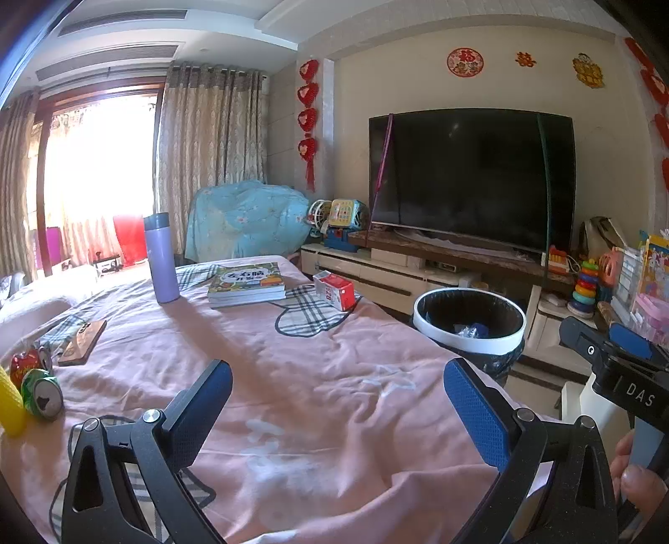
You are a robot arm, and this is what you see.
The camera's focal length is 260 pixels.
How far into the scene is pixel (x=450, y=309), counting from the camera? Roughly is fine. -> 49 centimetres
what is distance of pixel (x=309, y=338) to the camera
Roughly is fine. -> 37 centimetres
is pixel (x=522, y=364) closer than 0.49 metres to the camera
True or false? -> False
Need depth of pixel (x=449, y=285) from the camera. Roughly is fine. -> 116 centimetres
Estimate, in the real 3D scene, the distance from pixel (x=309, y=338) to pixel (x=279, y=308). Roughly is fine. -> 12 centimetres
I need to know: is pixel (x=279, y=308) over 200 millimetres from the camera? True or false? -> True
